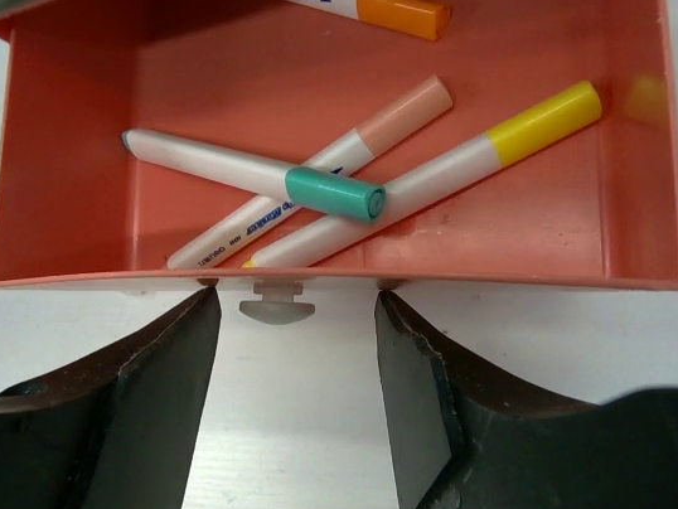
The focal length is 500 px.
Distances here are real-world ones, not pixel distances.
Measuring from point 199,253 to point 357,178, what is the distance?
6.5cm

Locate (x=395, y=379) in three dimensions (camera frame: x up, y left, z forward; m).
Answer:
(-0.030, -0.013, 0.118)

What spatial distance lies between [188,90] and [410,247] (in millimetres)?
114

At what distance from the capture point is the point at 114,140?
7.78 inches

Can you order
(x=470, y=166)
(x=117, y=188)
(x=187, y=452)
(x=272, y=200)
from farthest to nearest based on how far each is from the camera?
1. (x=117, y=188)
2. (x=272, y=200)
3. (x=470, y=166)
4. (x=187, y=452)

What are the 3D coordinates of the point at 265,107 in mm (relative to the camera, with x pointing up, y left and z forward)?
(57, 29, 189)

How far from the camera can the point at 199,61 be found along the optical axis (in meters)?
0.201

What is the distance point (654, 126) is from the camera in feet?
0.378

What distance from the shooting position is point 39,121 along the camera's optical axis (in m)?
0.167

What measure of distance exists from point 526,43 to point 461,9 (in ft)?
0.083

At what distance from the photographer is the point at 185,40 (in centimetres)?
20.4

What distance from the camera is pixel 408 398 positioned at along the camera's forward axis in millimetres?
101

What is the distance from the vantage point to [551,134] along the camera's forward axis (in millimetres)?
150

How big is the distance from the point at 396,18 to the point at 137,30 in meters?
0.115

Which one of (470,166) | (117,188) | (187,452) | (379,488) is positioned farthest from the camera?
(379,488)

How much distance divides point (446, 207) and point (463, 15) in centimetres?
6.6

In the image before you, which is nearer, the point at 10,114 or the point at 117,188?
the point at 10,114

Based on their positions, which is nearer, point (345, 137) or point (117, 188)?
point (345, 137)

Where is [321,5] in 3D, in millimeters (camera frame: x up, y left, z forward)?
(93, 6, 182)

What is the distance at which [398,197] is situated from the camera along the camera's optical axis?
160mm

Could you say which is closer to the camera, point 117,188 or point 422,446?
point 422,446

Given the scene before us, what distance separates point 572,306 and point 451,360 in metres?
0.141

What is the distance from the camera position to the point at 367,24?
0.587 ft
